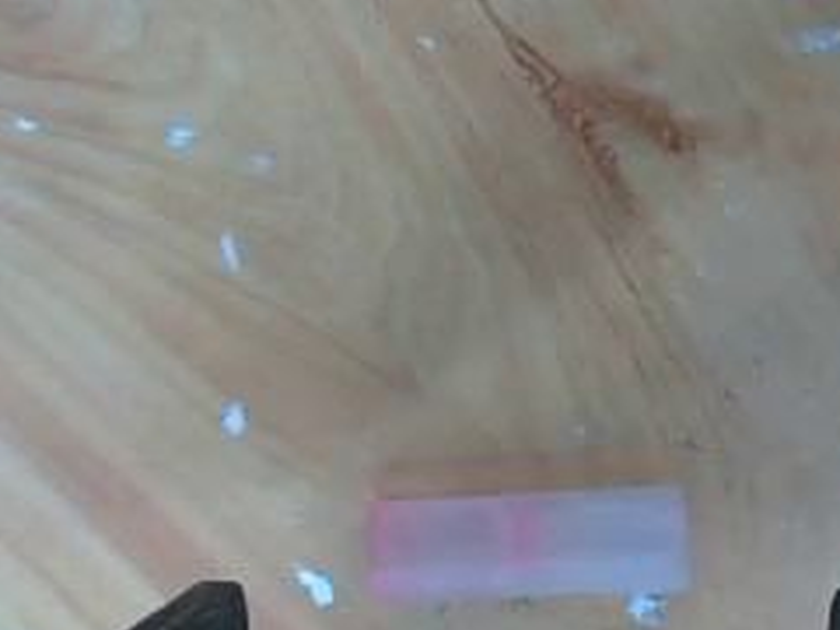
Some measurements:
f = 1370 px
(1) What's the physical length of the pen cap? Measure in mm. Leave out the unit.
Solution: 41
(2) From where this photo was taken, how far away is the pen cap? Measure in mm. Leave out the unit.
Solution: 174
